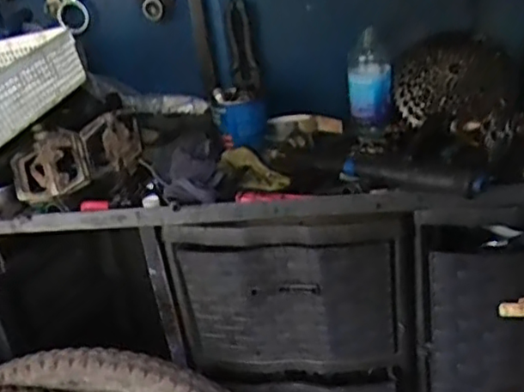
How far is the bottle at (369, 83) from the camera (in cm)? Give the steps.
Edges: (369, 26), (369, 126)
True span ~ 18.4 cm
Apparent span = 126 - 26 = 100 px
Focal length ~ 610 px
Depth = focal length * true span / apparent span = 610 * 18.4 / 100 = 112.2 cm
